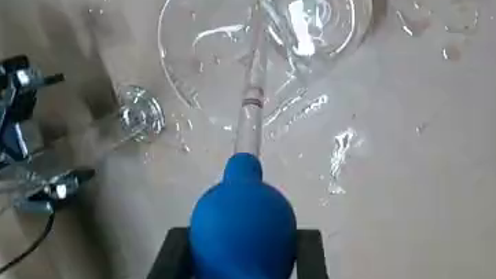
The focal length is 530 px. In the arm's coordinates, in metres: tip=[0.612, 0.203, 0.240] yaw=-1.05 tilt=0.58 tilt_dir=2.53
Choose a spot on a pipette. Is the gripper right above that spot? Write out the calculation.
Pipette: at (241, 230)
Spot straight below the gripper: (247, 253)
Offset right in the picture ≈ 0.007 m
Offset up in the picture ≈ 0.019 m
Picture right, in the arm's axes = (cos(yaw), sin(yaw)) = (cos(-1.05), sin(-1.05)) = (0.498, -0.867)
Picture up, in the arm's axes = (-sin(yaw), cos(yaw)) = (0.867, 0.498)
Move = offset right × picture right + offset up × picture up = 0.007 × (0.498, -0.867) + 0.019 × (0.867, 0.498) = (0.020, 0.003) m
Goal = tip + move = (0.612, 0.203) + (0.020, 0.003) = (0.632, 0.206) m
Length of the move = √(0.020² + 0.003²) = 0.02022 m
Lined up (within 0.02 m)? 0.02022 ≥ 0.02, so no
